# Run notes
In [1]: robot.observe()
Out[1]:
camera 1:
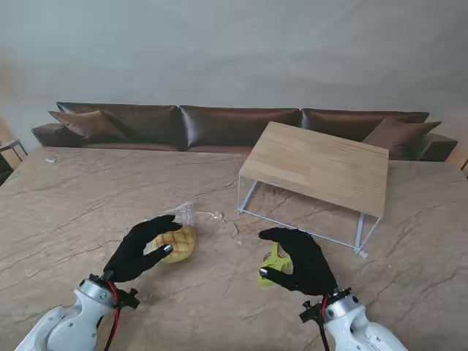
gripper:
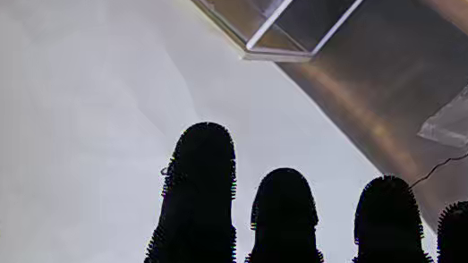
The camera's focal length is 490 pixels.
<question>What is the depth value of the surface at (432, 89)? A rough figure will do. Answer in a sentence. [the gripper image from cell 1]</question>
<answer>That's 530 millimeters.</answer>
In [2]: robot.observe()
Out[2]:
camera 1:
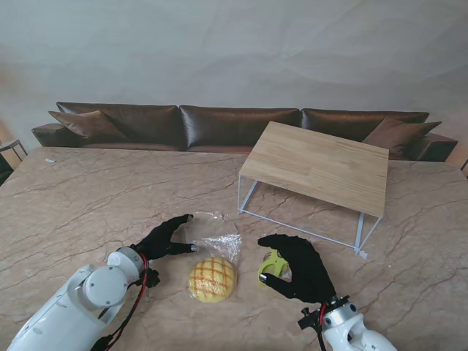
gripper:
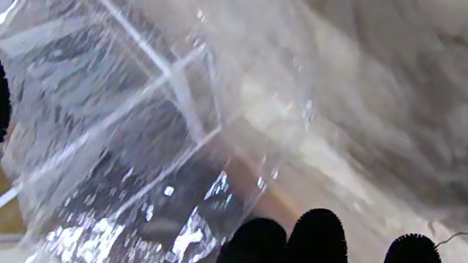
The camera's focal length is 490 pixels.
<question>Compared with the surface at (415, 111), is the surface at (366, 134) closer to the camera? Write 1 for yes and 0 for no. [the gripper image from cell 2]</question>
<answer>0</answer>
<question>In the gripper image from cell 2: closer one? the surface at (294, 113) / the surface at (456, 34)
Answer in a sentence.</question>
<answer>The surface at (456, 34) is in front.</answer>
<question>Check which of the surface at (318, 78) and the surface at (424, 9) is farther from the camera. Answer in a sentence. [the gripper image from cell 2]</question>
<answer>The farther one is the surface at (318, 78).</answer>
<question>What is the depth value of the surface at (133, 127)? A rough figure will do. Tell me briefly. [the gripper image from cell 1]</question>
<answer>Estimated at 738 millimeters.</answer>
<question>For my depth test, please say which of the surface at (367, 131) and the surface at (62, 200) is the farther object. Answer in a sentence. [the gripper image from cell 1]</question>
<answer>My answer is the surface at (62, 200).</answer>
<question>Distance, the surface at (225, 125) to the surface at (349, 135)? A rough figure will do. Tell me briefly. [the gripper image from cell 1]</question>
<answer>Around 169 millimeters.</answer>
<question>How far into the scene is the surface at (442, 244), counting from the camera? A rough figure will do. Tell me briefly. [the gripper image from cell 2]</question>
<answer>198 millimeters, roughly.</answer>
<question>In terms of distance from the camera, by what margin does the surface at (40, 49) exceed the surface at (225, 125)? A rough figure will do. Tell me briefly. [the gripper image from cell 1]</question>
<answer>Roughly 236 millimeters.</answer>
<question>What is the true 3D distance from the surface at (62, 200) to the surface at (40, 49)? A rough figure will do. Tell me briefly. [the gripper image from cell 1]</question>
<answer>Roughly 275 millimeters in a straight line.</answer>
